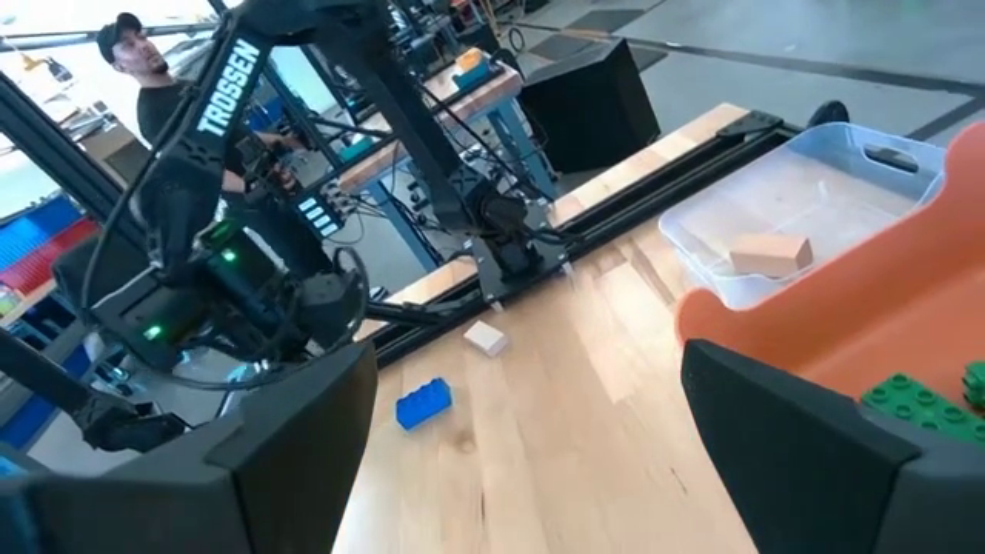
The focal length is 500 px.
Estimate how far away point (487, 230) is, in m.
0.623
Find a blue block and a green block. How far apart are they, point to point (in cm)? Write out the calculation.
Blue block: at (425, 402), depth: about 57.3 cm
Green block: at (901, 397), depth: about 31.3 cm
Offset in the image plane: about 34.2 cm
Depth offset = 57.3 - 31.3 = 26.0 cm
Distance = sqrt(offset in the image plane^2 + depth offset^2) = sqrt(34.2^2 + 26.0^2) = 43.0 cm
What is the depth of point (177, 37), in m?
4.077
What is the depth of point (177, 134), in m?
0.411
